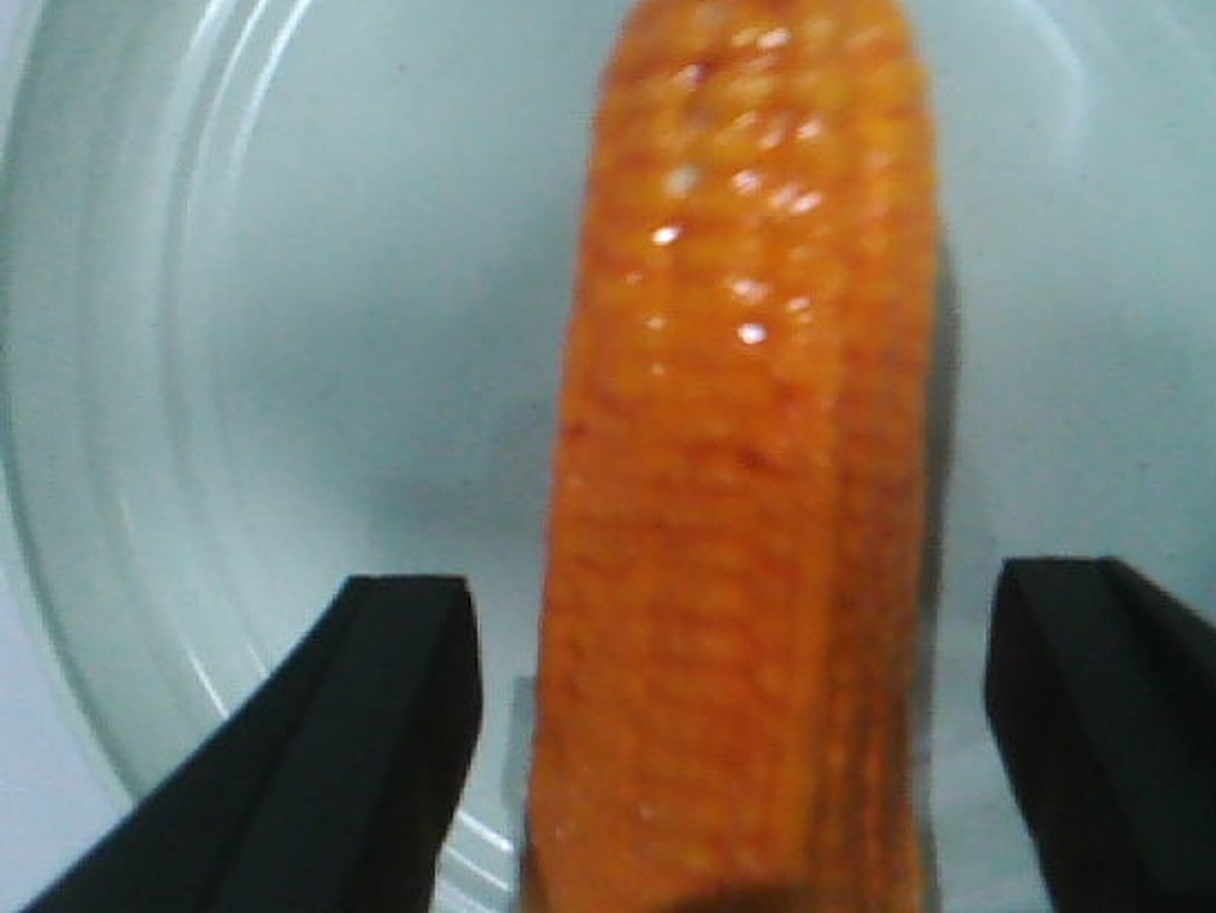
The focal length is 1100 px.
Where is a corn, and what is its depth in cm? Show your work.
Pixel: (746, 423)
Opposite edges: (563, 386), (927, 397)
Apparent size = √((927 - 563)² + (397 - 386)²) = 364 px
Physical size ≈ 3.8 cm
Depth = focal length · physical size / apparent size = 1100 · 3.8 / 364 = 11.5 cm
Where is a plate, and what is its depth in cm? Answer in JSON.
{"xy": [201, 291], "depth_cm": 16.2}
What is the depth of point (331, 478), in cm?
16.3
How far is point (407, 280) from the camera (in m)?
0.158
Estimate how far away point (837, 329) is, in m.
0.106
